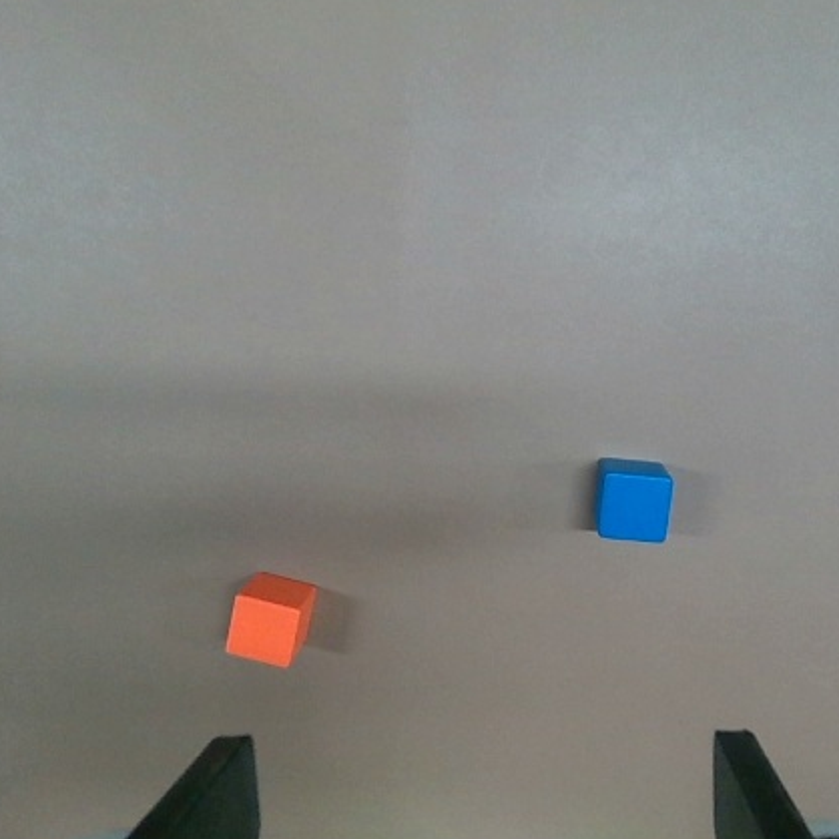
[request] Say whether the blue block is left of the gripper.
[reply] no
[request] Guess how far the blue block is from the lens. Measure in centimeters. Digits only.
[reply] 55.3
